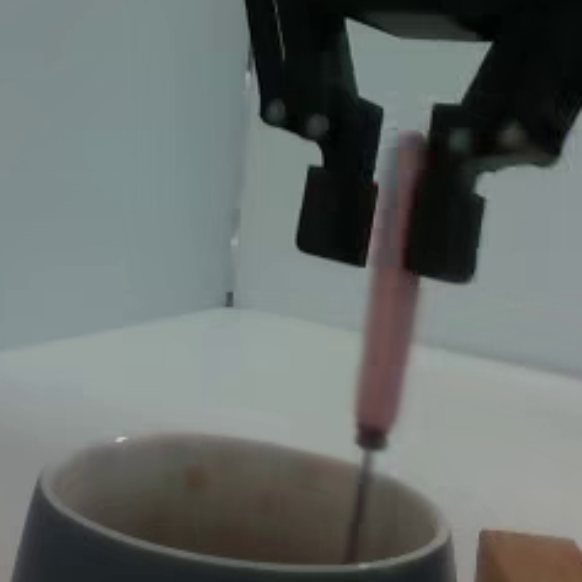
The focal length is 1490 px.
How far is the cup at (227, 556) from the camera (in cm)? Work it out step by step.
Actual span ≈ 8.3 cm
Edges: (18, 556), (453, 556)
Span in pixels = 453 - 18 = 435 px
Distance from the camera = focal length × actual span / span in pixels = 1490 × 8.3 / 435 = 28.4 cm
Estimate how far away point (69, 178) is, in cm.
83.4
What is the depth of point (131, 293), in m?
0.893
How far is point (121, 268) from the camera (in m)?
0.883
